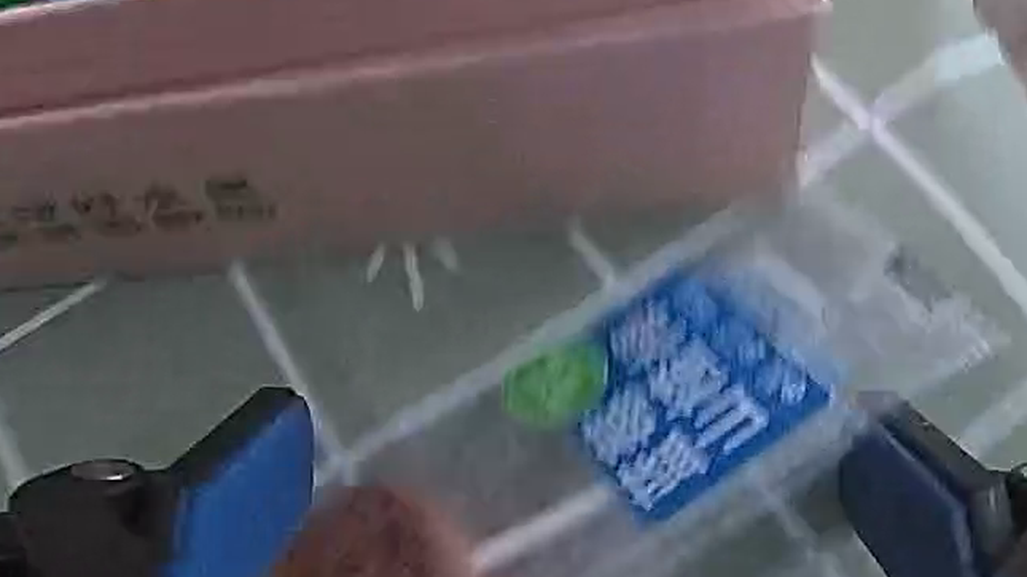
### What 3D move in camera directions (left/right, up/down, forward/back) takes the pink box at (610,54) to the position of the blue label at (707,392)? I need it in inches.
0.6 inches to the right, 1.8 inches down, 1.0 inches forward

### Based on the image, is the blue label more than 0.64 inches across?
yes

